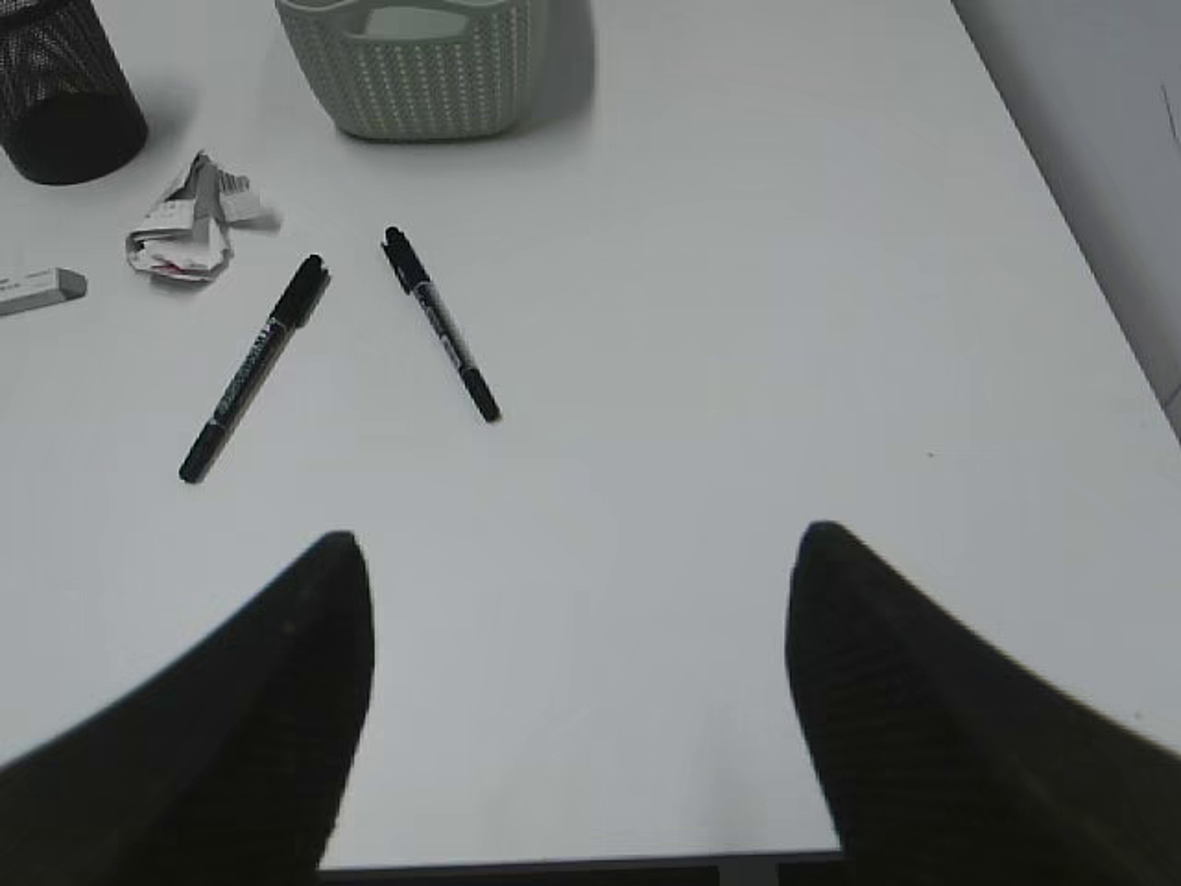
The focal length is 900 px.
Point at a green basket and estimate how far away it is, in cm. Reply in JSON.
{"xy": [417, 63], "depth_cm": 48.1}
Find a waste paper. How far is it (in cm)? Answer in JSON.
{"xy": [185, 229], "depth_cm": 46.3}
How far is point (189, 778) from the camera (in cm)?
6.8
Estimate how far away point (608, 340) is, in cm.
44.0
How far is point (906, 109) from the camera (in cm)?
54.6
